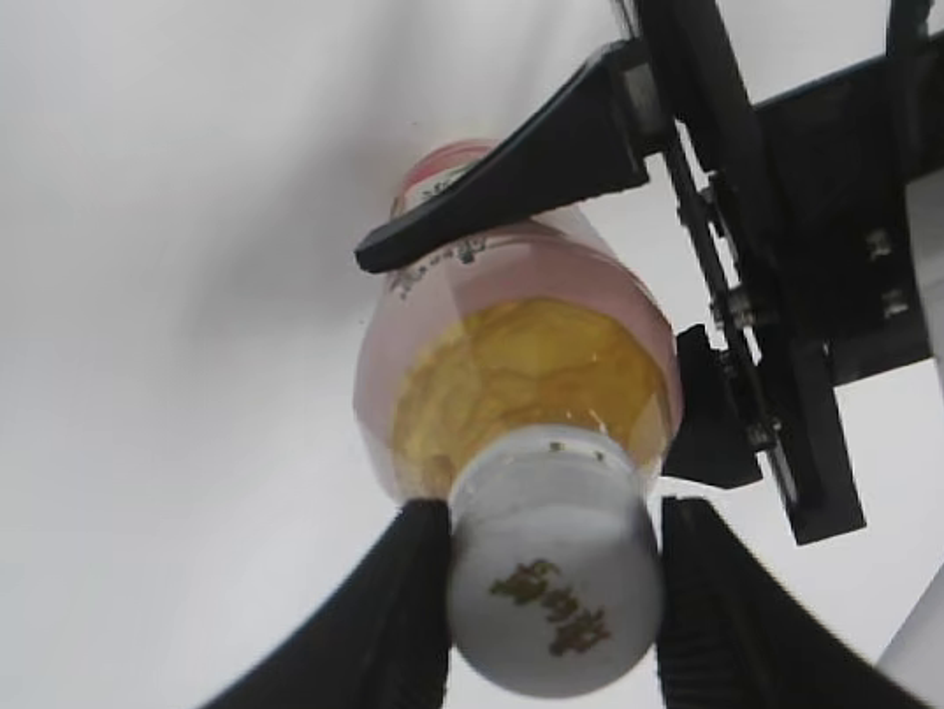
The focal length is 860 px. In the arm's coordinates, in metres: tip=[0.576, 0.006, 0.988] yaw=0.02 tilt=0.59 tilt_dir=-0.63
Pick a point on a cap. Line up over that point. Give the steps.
Cap: at (554, 570)
Spot straight below the gripper: (558, 571)
Offset right in the picture ≈ -0.005 m
Offset up in the picture ≈ 0.012 m
Picture right, in the arm's axes = (cos(yaw), sin(yaw)) = (cos(0.02), sin(0.02)) = (1.000, 0.020)
Picture up, in the arm's axes = (-sin(yaw), cos(yaw)) = (-0.020, 1.000)
Move = offset right · picture right + offset up · picture up = -0.005 · (1.000, 0.020) + 0.012 · (-0.020, 1.000) = (-0.005, 0.012) m
Target = tip + move = (0.576, 0.006) + (-0.005, 0.012) = (0.571, 0.018) m
Length of the move = √((-0.005)² + 0.012²) = 0.013 m
Lined up before moving (within 0.02 m)? 0.013 < 0.02, so yes
